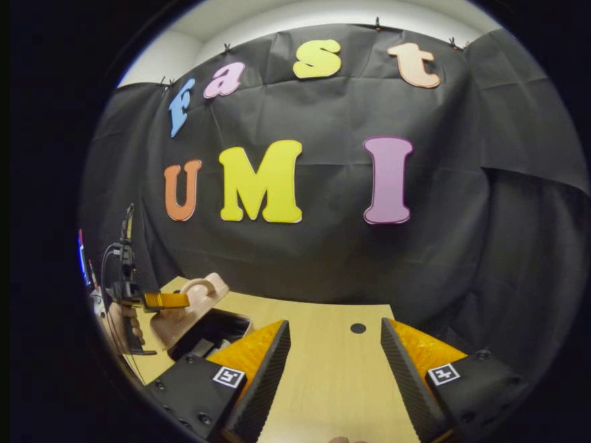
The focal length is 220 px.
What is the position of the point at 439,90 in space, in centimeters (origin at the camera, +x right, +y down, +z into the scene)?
(51.4, -59.5, 51.3)

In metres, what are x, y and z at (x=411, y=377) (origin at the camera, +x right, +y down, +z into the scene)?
(0.050, 0.086, 0.061)

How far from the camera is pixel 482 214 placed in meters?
0.593

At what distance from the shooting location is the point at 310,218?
2.331 feet

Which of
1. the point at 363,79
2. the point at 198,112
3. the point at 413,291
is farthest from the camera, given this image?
the point at 198,112

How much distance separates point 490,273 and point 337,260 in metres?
0.698

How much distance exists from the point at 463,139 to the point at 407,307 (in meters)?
0.833

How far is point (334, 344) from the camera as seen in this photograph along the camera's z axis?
546 millimetres

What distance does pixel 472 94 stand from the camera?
0.490m

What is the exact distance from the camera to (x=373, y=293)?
0.737 meters

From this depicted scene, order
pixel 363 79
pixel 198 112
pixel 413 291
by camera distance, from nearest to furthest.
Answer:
pixel 363 79, pixel 413 291, pixel 198 112

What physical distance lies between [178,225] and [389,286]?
102.0cm

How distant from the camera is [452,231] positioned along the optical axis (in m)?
0.636

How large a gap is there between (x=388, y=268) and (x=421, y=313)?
0.328 meters

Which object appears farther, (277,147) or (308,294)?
(308,294)

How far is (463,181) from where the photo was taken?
1.945ft

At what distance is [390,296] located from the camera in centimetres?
72.6

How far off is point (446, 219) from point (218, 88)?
3.844ft

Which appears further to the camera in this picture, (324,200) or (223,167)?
(223,167)

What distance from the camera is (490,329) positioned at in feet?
1.639

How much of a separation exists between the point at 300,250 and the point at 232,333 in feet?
1.376

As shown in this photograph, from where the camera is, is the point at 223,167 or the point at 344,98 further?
the point at 223,167

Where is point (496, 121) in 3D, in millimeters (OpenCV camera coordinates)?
(768, -486, 443)
